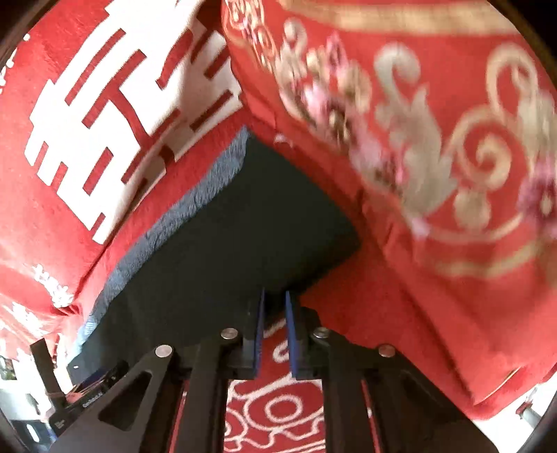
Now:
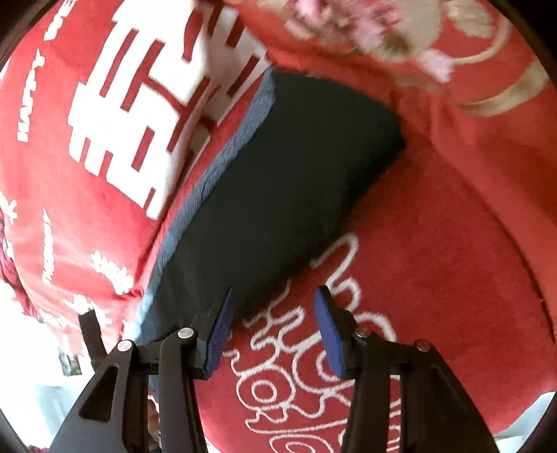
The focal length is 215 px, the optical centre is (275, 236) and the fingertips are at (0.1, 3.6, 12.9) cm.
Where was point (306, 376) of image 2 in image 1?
[257, 417]
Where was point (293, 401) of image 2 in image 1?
[246, 435]
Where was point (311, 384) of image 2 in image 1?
[261, 423]
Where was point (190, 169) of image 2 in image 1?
[141, 199]
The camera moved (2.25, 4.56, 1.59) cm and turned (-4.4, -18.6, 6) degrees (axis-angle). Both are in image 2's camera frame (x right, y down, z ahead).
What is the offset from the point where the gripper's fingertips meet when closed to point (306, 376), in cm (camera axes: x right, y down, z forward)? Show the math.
In image 1: (257, 417)
Lens distortion: too large to triangulate
Depth by eye: about 11.8 cm
Right of the camera: about 2.1 cm
Down from the camera: about 9.1 cm
Offset = (right, down, depth) - fingertips = (2.1, 9.1, 11.8) - (0.1, 3.6, 12.9) = (2.0, 5.5, -1.1) cm
Between the fingers? no
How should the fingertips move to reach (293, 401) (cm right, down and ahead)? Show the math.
In image 1: (246, 435)
Lens distortion: too large to triangulate
Depth by eye: about 11.8 cm
Right of the camera: about 1.3 cm
Down from the camera: about 11.6 cm
Offset = (right, down, depth) - fingertips = (1.3, 11.6, 11.8) - (0.1, 3.6, 12.9) = (1.2, 8.0, -1.1) cm
Between the fingers? no
